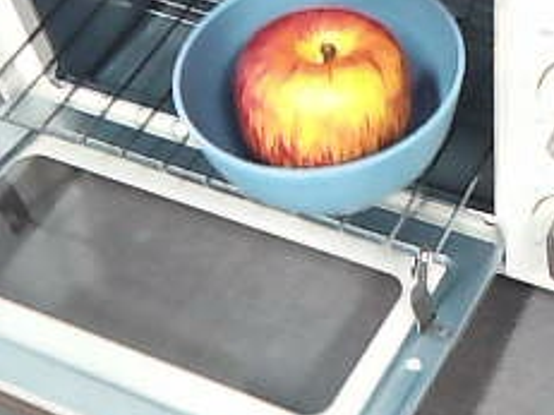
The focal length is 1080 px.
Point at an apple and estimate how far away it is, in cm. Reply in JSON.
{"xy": [324, 85], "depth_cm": 42.2}
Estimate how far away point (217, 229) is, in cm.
58.0
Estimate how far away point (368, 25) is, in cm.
43.7
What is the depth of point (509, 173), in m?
0.451
